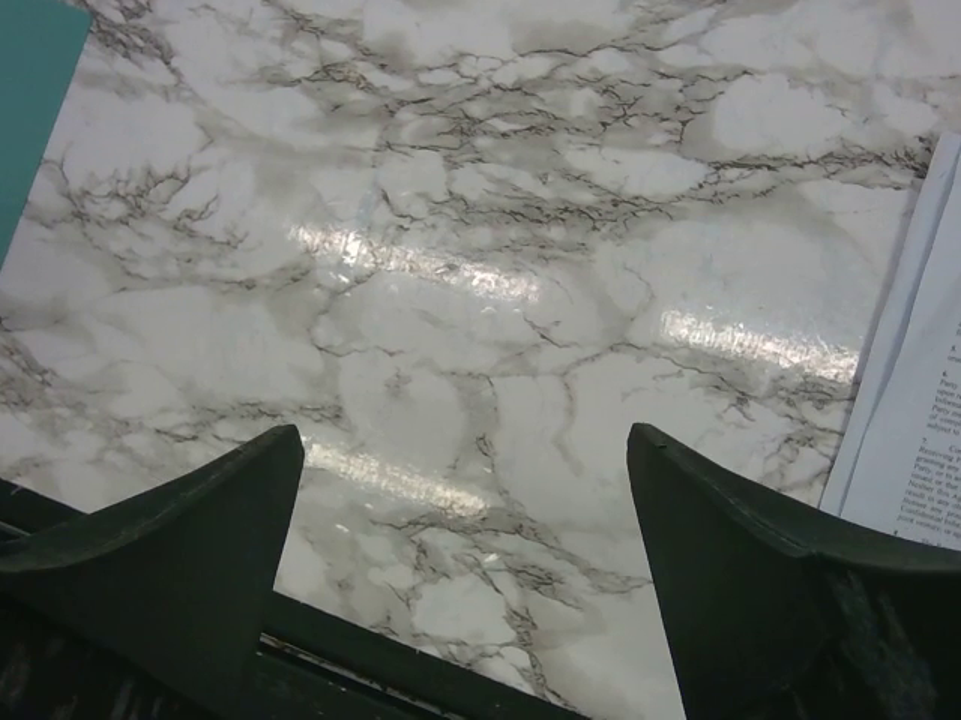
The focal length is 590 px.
Seen from the wrist camera, the teal folder is offset from the fingertips by 28.6cm left.
For the fingertips to be even with the teal folder, the arm must advance 34.0cm.
